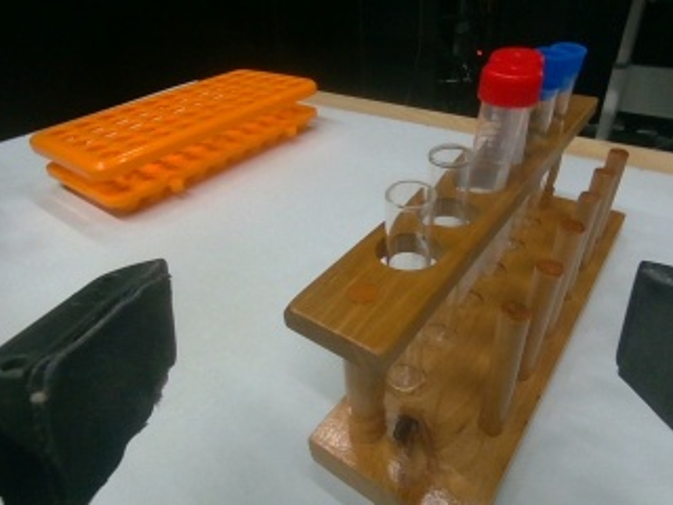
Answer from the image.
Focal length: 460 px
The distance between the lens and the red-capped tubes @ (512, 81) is 0.152 m.
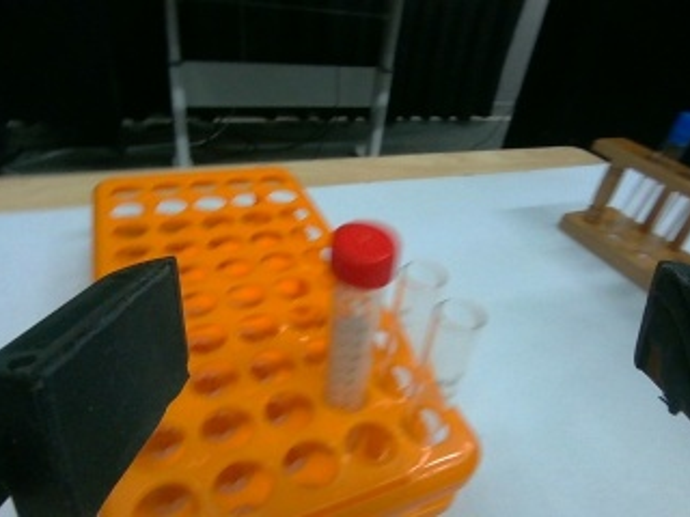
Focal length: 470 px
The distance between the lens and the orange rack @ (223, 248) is 0.258 m.
